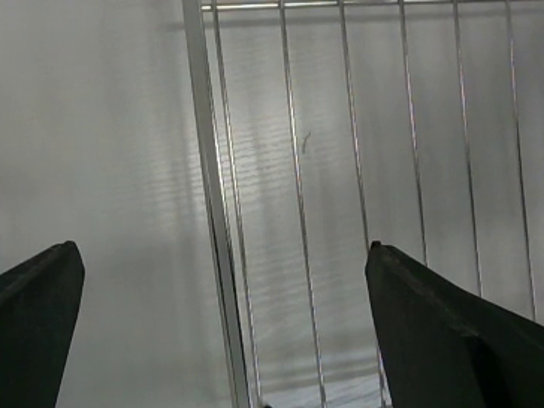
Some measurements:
<question>Camera-to-pixel (392,290) range in mm? Roughly is fine.</question>
<answer>127 millimeters</answer>
<question>what depth is pixel (33,398) at
Measure in mm. Roughly is fine.</question>
<answer>115 millimeters</answer>
<question>Need the farther of pixel (508,106) and pixel (206,272) from the camera.</question>
<answer>Pixel (508,106)</answer>
<question>distance from camera to pixel (487,193) in mm? Roughly is fine.</question>
<answer>324 millimeters</answer>
<question>Tell me the distance from the viewpoint to pixel (115,162). Measure in mm. Roughly is fine.</question>
<answer>265 millimeters</answer>
<question>What's the z-distance of pixel (322,353) from the camera in mm? Roughly is fine.</question>
<answer>296 millimeters</answer>
<question>Say how far pixel (33,398) is from pixel (206,272). Measure in mm. Roughly is fine.</question>
<answer>165 millimeters</answer>
